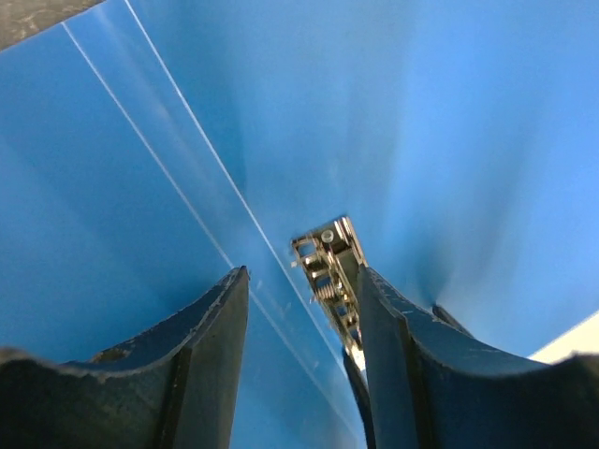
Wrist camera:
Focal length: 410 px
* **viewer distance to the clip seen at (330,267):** 19.7 centimetres
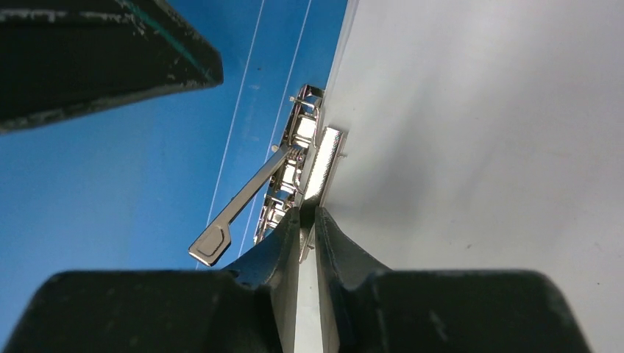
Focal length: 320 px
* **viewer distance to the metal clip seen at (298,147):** 14.9 centimetres
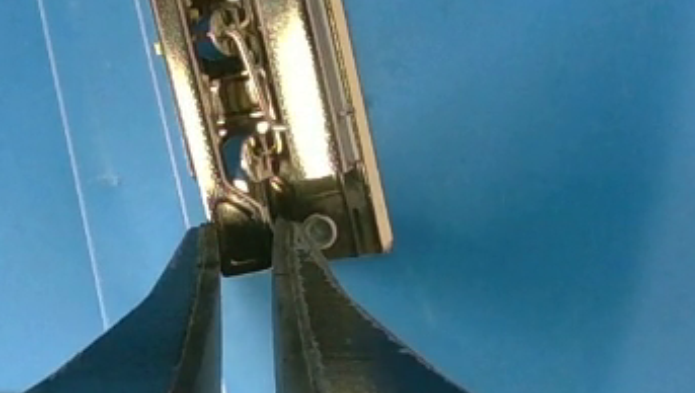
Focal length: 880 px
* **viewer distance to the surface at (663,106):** 13.7 centimetres
